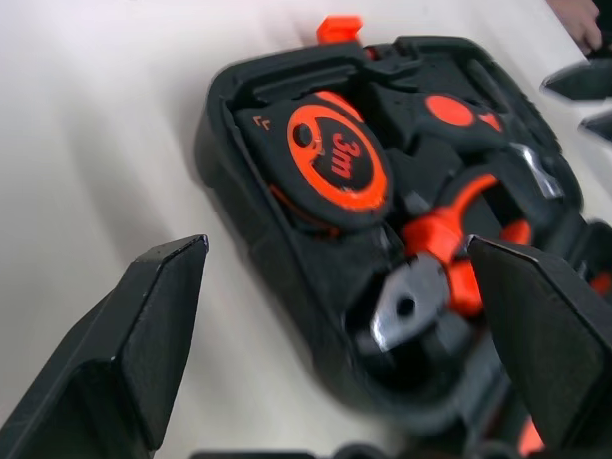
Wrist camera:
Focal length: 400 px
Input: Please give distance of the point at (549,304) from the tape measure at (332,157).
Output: 100 mm
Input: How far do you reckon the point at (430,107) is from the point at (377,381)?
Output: 147 mm
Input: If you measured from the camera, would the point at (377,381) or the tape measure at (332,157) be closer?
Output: the point at (377,381)
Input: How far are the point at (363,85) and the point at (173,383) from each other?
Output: 173 mm
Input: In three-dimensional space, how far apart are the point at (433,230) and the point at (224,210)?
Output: 89 mm
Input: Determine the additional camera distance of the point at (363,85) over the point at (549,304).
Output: 133 mm
